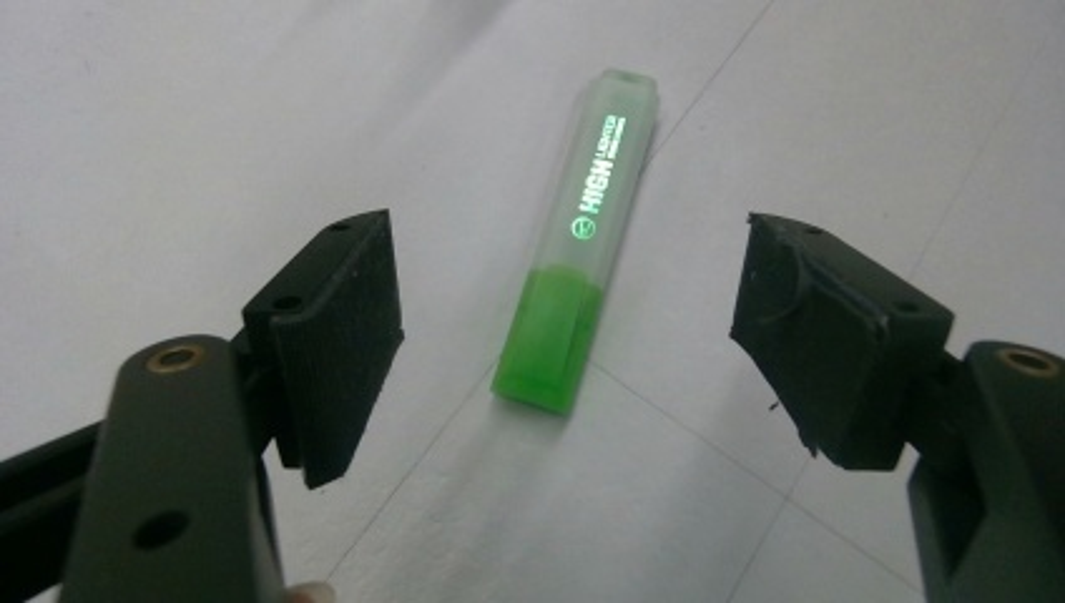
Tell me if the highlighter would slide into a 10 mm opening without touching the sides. no
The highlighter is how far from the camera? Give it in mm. 169 mm
